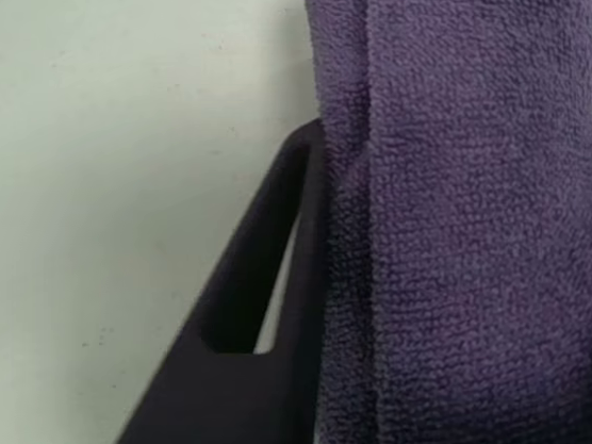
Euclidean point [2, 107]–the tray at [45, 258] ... 4.4 centimeters
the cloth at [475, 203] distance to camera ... 11.5 centimeters
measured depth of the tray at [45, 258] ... 17.7 centimeters
